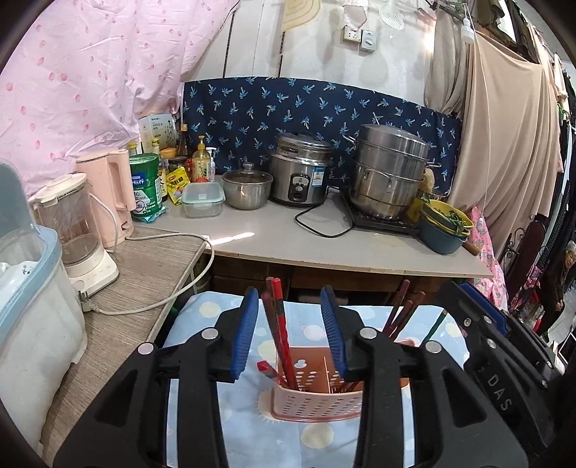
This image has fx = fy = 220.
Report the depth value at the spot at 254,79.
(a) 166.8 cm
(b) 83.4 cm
(b) 83.4 cm
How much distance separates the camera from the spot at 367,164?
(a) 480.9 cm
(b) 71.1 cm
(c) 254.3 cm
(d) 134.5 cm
(b) 71.1 cm
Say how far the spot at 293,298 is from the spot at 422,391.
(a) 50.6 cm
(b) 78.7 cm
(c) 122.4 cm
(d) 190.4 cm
(b) 78.7 cm
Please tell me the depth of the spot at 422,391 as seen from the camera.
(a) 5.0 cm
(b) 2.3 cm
(a) 5.0 cm
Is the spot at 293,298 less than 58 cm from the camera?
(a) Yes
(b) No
(b) No
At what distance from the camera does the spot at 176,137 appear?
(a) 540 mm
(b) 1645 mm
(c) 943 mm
(c) 943 mm
